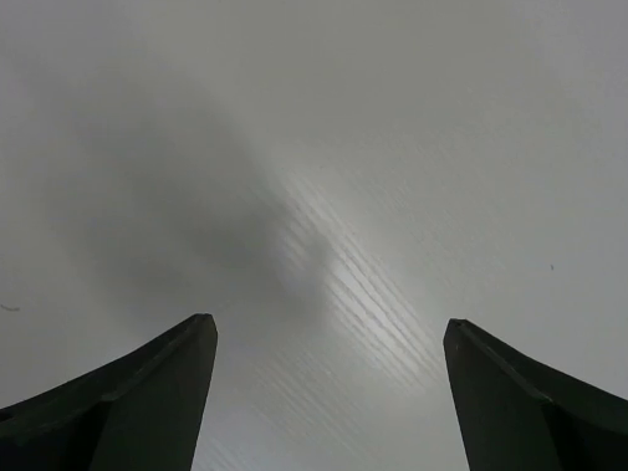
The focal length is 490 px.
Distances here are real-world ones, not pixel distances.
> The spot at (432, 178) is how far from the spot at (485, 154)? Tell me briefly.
I get 3.8 centimetres.
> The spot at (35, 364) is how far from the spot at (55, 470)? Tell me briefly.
I get 25.2 centimetres.
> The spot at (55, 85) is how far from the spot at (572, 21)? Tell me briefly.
I get 31.3 centimetres.
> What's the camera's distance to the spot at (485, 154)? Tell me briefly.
About 30.4 centimetres from the camera.
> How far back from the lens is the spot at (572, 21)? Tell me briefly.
Maybe 30.8 centimetres.
